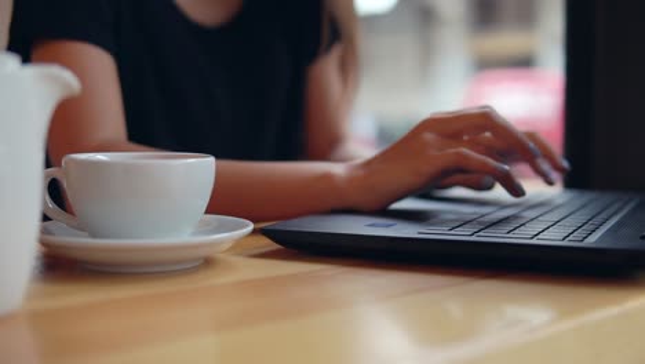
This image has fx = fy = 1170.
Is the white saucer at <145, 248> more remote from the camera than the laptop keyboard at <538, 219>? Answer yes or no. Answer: no
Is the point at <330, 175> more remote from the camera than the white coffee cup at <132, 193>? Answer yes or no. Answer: yes
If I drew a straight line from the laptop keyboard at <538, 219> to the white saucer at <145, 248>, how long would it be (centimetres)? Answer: 33.1
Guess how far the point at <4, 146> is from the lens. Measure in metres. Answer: 0.689
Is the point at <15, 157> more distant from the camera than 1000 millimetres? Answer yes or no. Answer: no
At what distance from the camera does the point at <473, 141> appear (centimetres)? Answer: 111.1
